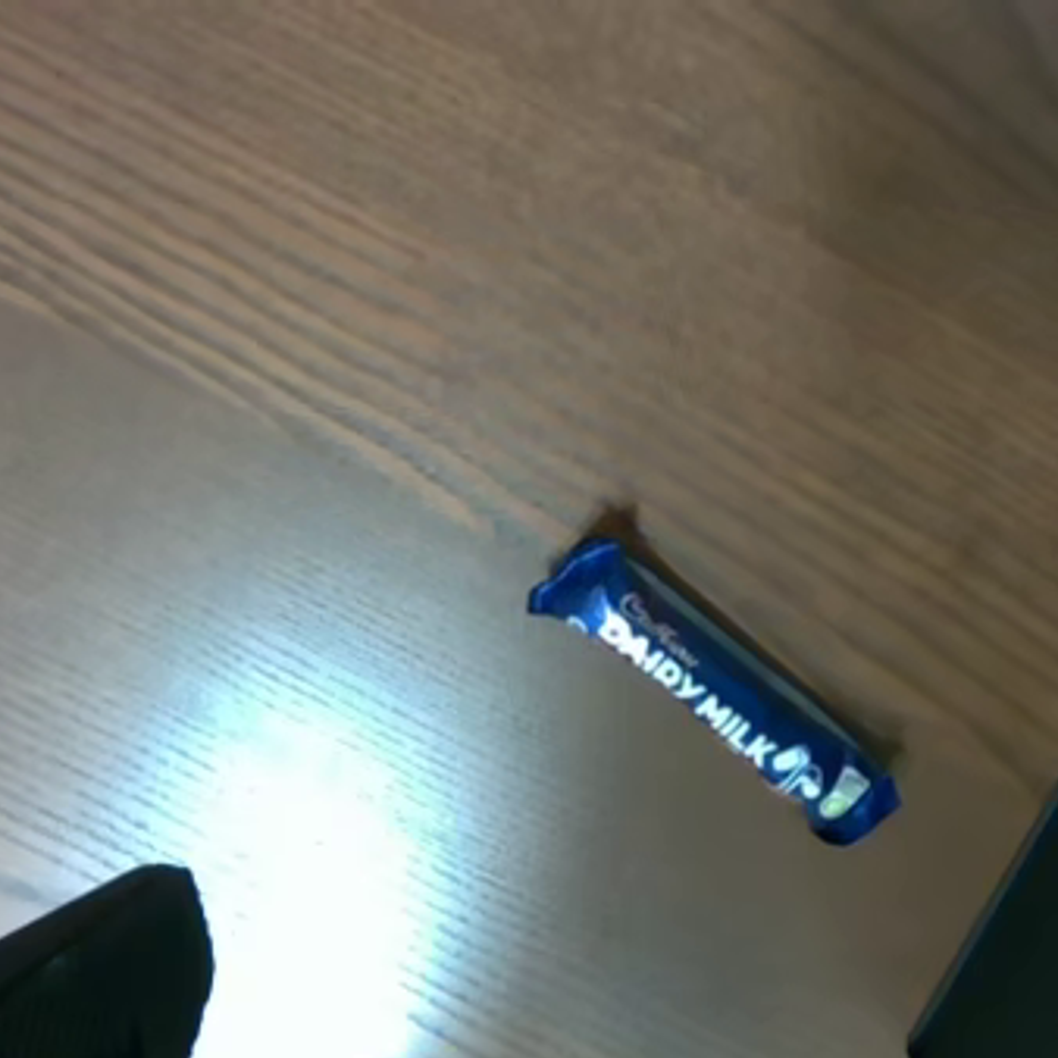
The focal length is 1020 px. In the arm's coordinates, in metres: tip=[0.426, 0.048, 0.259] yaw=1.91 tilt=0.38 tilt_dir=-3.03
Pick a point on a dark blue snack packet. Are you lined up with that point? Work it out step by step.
Dark blue snack packet: pixel (605, 593)
Where the gripper would land: (595, 604)
Offset right in the image ≈ 0.004 m
Offset up in the image ≈ 0.004 m
Image right, in the arm's axes = (cos(yaw), sin(yaw)) = (cos(1.91), sin(1.91)) = (-0.333, 0.943)
Image up, in the arm's axes = (-sin(yaw), cos(yaw)) = (-0.943, -0.333)
Move = offset right × image right + offset up × image up = 0.004 × (-0.333, 0.943) + 0.004 × (-0.943, -0.333) = (-0.005, 0.002) m
Goal = tip + move = (0.426, 0.048) + (-0.005, 0.002) = (0.421, 0.050) m
Length of the move = √((-0.005)² + 0.002²) = 0.005 m
Lined up (within 0.02 m)? 0.005 < 0.02, so yes
